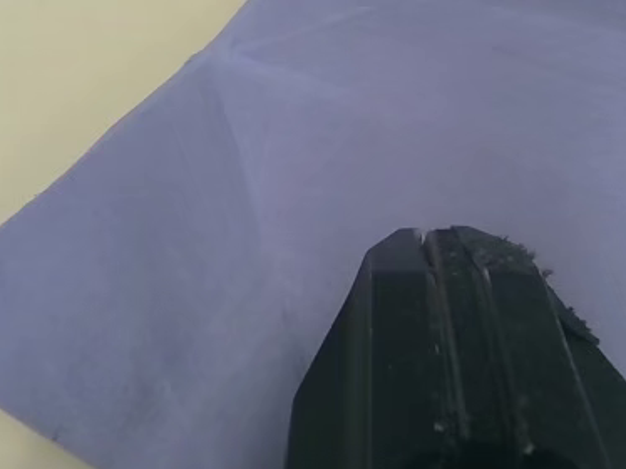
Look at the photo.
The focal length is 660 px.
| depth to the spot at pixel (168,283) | 9.5 centimeters |
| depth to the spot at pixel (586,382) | 6.2 centimeters |
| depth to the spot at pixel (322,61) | 11.5 centimeters |
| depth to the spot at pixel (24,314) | 9.2 centimeters |
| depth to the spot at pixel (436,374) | 6.1 centimeters |
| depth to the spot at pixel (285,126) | 11.0 centimeters |
